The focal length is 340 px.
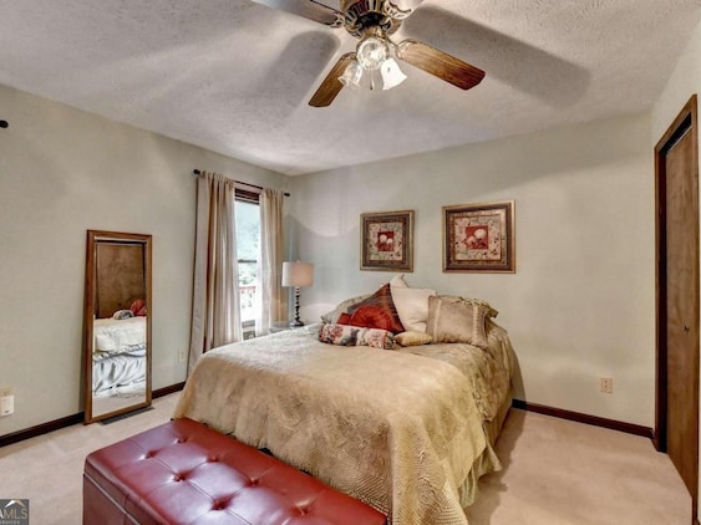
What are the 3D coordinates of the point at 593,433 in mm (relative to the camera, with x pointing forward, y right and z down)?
(2594, 1830, 1290)

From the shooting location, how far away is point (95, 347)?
2.72 metres

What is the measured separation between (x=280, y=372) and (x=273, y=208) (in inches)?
107

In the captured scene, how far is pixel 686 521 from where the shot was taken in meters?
1.70

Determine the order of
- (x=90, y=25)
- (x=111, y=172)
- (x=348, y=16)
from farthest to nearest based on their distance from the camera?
(x=111, y=172) → (x=90, y=25) → (x=348, y=16)

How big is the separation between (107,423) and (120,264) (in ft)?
4.13

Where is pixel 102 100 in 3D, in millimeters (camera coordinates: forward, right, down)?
(2474, -1788, -1173)

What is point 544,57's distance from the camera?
1.91 meters

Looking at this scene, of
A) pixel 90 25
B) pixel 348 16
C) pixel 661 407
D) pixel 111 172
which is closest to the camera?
pixel 348 16

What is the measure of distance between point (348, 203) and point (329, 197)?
29 centimetres

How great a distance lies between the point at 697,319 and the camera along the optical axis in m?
1.60

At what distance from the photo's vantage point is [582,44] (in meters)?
1.79

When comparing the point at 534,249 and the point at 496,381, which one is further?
the point at 534,249

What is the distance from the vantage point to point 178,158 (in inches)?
130

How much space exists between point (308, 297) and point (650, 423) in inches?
133

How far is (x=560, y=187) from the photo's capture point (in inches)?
112

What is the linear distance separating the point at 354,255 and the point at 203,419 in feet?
7.84

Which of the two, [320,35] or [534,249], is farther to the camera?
[534,249]

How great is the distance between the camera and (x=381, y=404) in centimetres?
150

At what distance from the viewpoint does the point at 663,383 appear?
7.84 ft

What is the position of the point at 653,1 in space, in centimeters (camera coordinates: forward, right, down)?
(150, 132, -114)

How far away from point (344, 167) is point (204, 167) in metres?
1.53

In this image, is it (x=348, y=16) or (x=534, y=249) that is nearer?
(x=348, y=16)
